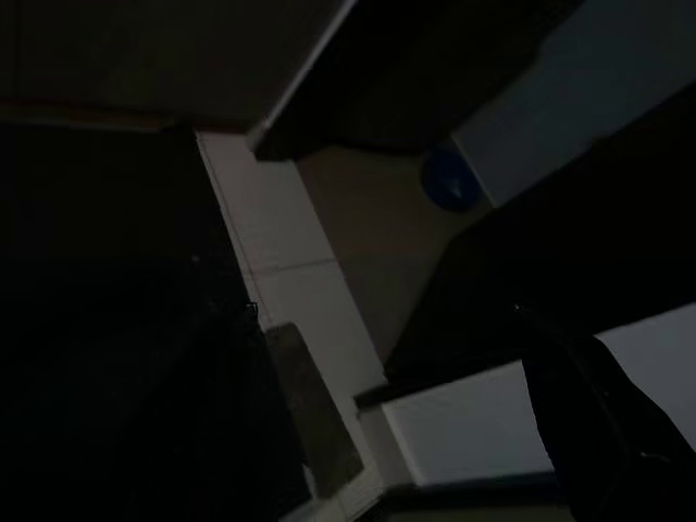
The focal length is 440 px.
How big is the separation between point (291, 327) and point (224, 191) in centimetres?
38.2

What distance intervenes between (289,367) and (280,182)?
52.2 cm

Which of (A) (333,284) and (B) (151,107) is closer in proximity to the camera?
(B) (151,107)

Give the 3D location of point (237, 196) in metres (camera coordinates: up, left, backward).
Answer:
(0.153, 0.289, -1.137)

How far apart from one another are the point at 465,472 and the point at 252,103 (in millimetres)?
969

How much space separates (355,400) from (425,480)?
9.53 inches

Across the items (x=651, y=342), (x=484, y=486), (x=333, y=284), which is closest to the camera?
(x=651, y=342)

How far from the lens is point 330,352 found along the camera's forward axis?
111.5 cm

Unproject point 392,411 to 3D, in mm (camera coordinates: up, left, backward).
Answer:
(-353, -95, -1002)

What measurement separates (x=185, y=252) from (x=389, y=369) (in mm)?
593

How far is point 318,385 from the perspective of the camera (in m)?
1.054

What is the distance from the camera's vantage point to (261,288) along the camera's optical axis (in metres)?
1.067

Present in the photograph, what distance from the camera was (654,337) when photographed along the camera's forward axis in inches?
24.59

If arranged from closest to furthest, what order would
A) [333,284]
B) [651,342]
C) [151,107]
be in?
[651,342], [151,107], [333,284]

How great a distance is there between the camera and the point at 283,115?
1.124m

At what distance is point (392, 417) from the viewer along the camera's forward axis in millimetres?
1004

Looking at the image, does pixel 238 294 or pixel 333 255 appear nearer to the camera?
pixel 238 294

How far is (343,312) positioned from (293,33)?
688 mm

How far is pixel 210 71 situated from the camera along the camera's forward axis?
95.9cm

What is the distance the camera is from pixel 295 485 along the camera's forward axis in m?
0.921

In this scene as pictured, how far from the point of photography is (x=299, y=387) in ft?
3.351

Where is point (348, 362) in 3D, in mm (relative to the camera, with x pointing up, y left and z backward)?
(-274, 4, -1135)

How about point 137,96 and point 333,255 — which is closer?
point 137,96
